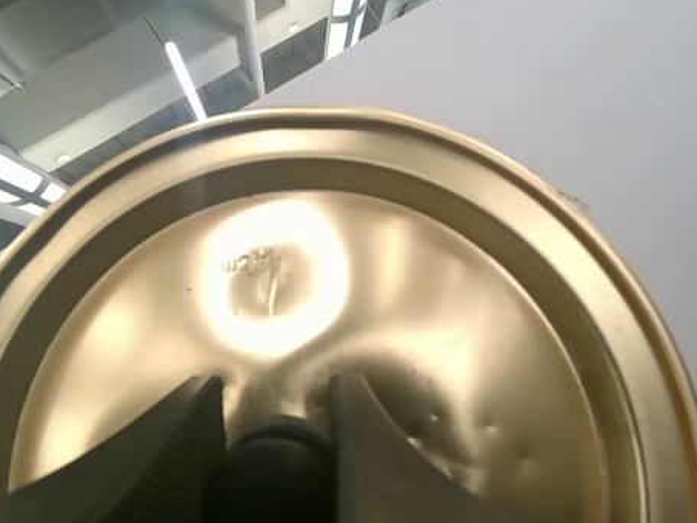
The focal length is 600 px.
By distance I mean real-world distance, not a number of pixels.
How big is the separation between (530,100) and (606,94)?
65 millimetres

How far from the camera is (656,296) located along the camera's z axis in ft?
1.506

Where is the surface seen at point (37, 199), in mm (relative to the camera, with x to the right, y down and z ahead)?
(-1156, -232, 2192)

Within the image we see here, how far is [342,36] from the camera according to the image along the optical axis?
88.77 inches

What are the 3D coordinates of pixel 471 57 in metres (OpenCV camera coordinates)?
(0.095, -0.158, 0.461)

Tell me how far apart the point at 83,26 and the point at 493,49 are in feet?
5.459

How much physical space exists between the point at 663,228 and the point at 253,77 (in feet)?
7.365

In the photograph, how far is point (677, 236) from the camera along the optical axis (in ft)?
1.531

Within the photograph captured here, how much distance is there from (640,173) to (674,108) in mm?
63

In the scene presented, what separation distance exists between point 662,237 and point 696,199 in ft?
0.143

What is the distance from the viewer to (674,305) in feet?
1.514

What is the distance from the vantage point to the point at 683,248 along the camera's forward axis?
0.466 m

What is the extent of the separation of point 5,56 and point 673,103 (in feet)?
6.042

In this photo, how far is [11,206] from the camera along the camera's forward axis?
2244mm

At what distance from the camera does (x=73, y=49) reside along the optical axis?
182.8cm

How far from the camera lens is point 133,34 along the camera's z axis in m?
1.896

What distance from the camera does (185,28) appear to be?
6.556 ft

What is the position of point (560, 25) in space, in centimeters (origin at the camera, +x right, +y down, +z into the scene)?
(17.0, -18.9, 47.4)
